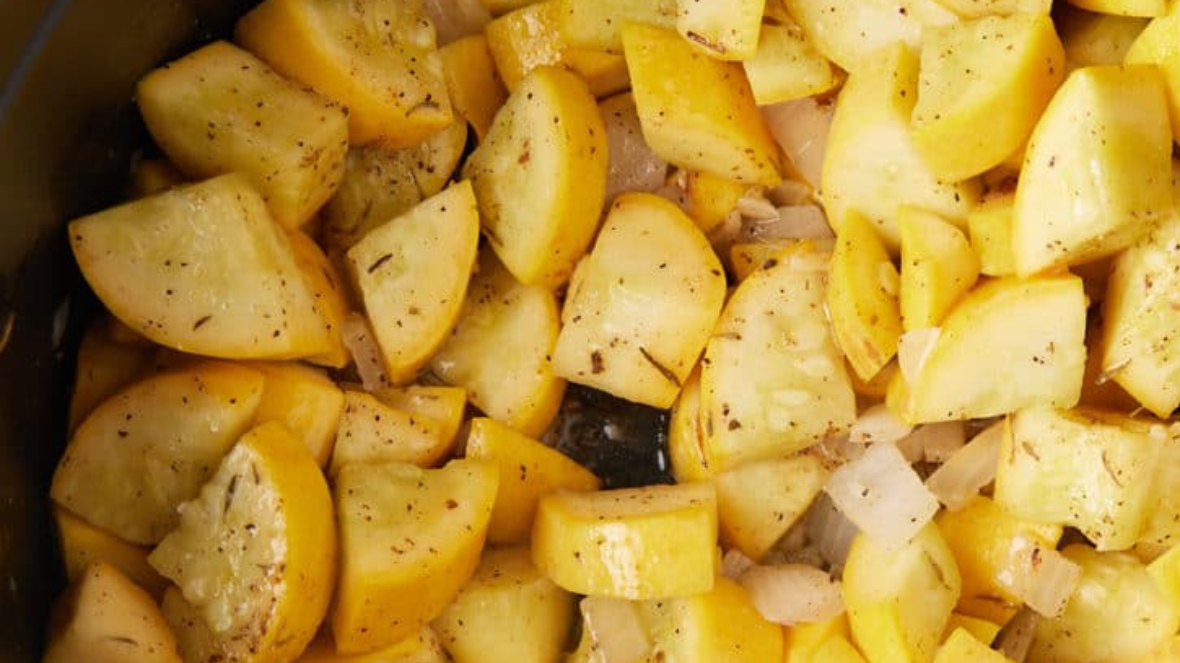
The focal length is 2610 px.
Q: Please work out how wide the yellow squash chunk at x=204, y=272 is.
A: 29 millimeters
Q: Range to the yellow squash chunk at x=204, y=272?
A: 405 millimeters
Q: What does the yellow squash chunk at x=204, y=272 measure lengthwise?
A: 44 millimeters
